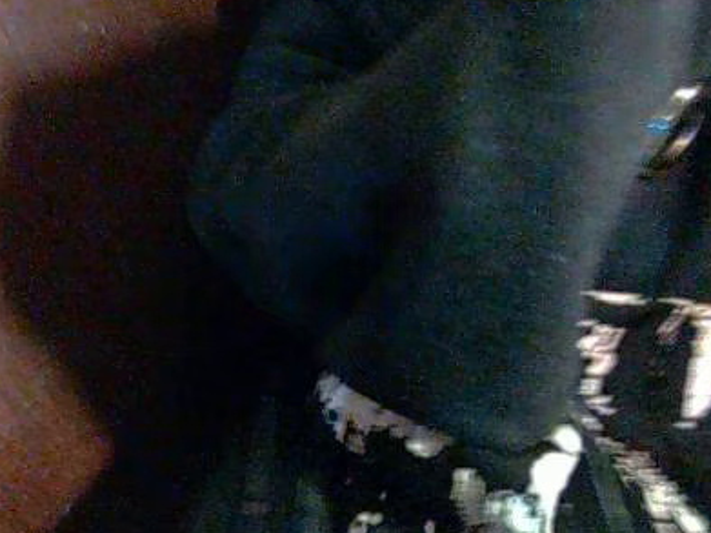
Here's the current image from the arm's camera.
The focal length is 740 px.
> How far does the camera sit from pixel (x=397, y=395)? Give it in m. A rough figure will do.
0.07 meters
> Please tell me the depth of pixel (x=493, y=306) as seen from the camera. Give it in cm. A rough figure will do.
6 centimeters
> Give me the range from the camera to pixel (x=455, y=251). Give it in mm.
62 millimeters
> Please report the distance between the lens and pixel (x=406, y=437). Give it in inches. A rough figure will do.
3 inches
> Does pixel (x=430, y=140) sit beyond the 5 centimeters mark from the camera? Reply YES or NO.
YES
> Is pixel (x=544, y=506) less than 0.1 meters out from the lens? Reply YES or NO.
YES
